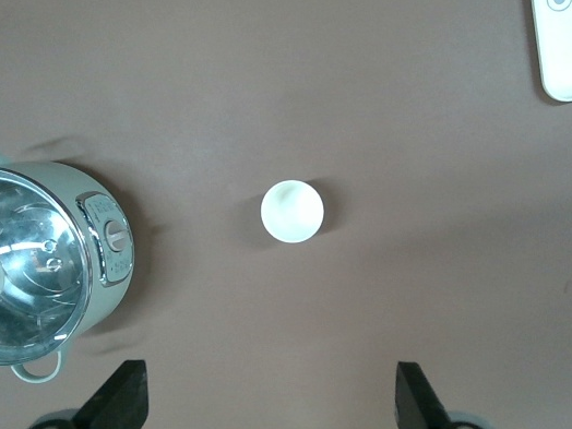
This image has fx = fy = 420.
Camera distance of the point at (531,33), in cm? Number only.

55.1

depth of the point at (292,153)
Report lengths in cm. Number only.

59.5

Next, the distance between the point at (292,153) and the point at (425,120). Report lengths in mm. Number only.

188

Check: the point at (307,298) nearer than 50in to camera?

Yes.

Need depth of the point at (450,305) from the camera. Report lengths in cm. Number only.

60.3

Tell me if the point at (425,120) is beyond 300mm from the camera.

Yes.

